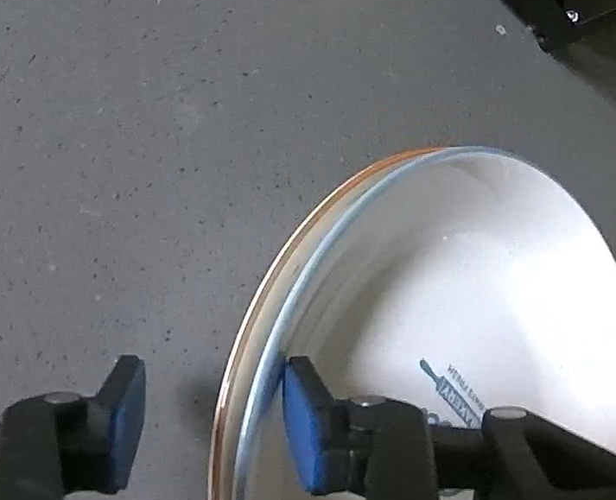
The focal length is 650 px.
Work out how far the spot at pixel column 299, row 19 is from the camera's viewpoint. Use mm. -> Depth: 230 mm.
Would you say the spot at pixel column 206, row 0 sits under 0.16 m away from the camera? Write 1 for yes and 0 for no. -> 0
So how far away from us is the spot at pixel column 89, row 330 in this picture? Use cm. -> I'd say 17.4 cm.
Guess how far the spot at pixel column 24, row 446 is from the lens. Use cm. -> 8.0 cm from the camera.
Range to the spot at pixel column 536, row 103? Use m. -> 0.313 m or so.
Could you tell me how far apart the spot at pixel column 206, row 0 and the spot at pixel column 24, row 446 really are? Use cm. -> Straight line: 17.1 cm.
